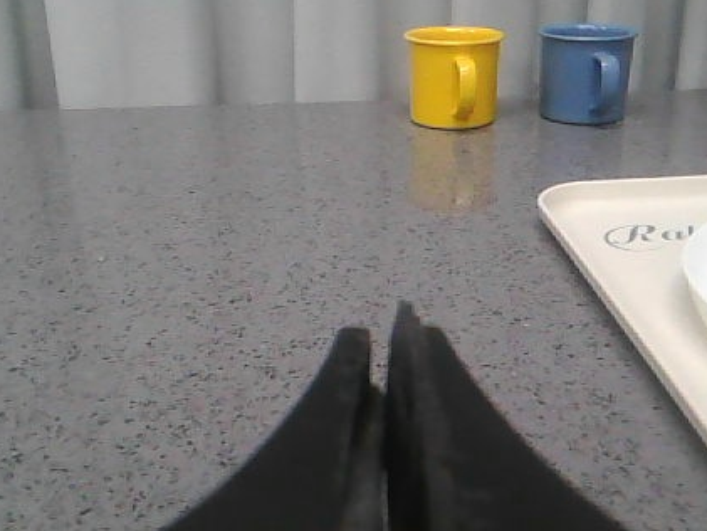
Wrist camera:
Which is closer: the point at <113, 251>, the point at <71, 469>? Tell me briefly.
The point at <71, 469> is closest.
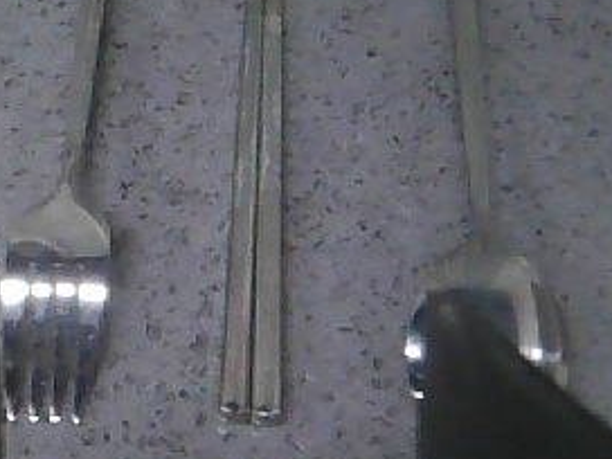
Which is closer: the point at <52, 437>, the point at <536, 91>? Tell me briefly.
The point at <52, 437> is closest.
